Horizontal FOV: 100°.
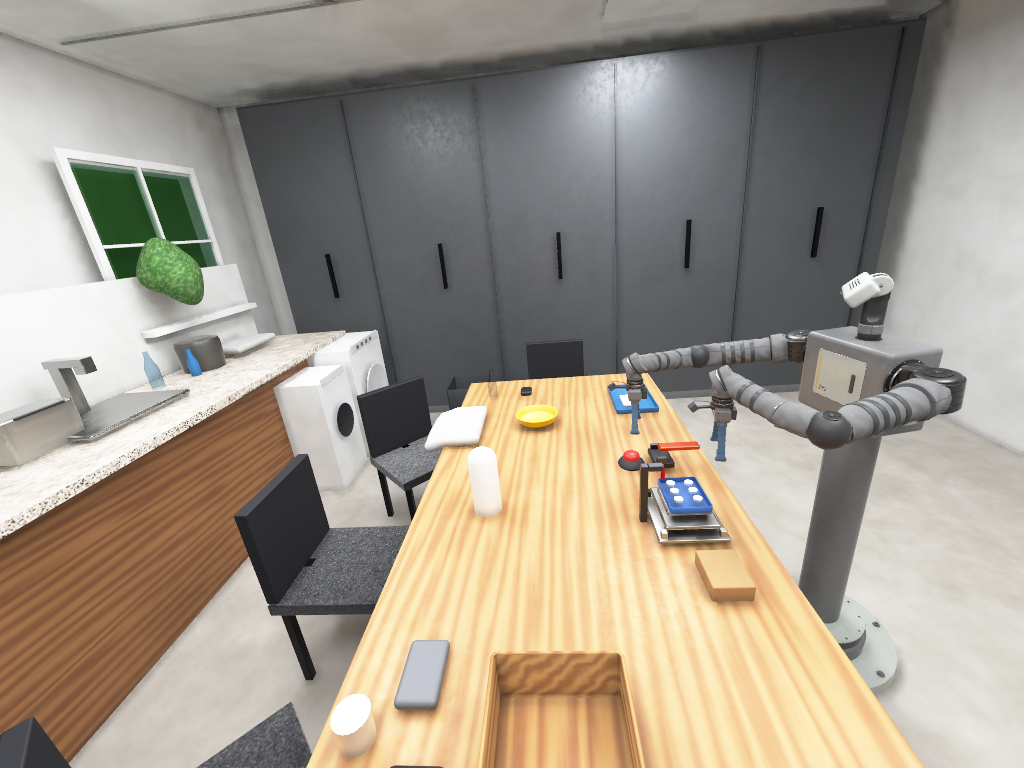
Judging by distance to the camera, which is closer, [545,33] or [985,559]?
[985,559]

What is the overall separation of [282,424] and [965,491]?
4.391 meters

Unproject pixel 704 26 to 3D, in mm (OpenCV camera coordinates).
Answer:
(1443, -2680, 3200)

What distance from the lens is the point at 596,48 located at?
134.59 inches

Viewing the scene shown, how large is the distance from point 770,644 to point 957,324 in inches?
145.90

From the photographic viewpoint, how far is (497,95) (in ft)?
11.124

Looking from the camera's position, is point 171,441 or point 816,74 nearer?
point 171,441

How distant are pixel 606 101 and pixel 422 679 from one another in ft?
12.697

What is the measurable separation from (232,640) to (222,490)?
79.6 centimetres

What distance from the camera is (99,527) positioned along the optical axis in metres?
1.776

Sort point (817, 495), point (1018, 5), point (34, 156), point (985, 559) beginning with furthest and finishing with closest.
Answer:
point (1018, 5)
point (34, 156)
point (985, 559)
point (817, 495)

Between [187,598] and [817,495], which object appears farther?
[187,598]

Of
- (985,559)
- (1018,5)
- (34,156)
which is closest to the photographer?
(985,559)

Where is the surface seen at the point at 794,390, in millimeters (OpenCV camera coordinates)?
(2713, 62, 4099)

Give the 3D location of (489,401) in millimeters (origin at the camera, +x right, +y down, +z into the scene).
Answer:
(-136, 106, 2589)

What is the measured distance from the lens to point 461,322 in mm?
4066

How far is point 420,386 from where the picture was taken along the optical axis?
110.46 inches

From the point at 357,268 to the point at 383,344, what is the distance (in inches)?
29.22

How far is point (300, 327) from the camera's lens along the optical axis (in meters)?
4.185

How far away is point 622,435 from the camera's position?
204.2cm

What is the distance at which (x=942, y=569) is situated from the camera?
2.069 m

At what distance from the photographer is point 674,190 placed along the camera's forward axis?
11.654 feet

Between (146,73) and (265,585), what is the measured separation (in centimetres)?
373.0
